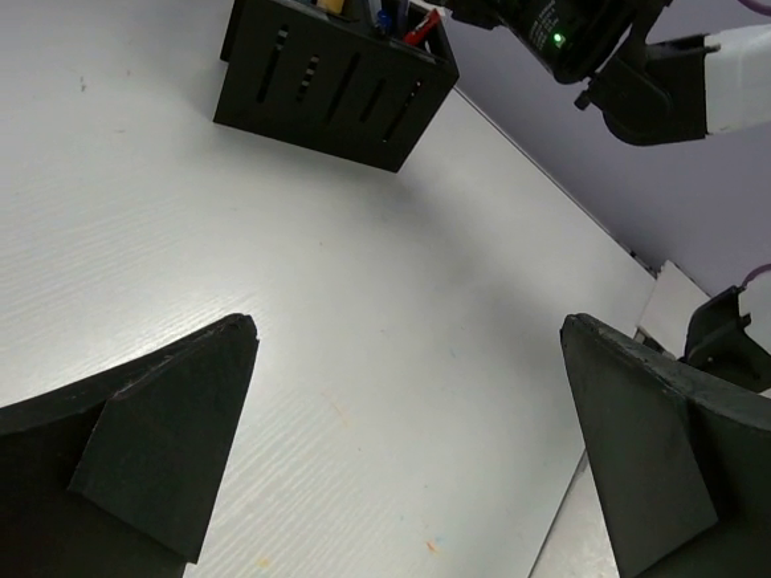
Along the viewing direction, how far away is the red pen?
(1) 189.3 cm (2) 120.7 cm (3) 49.1 cm (4) 77.0 cm
=> 3
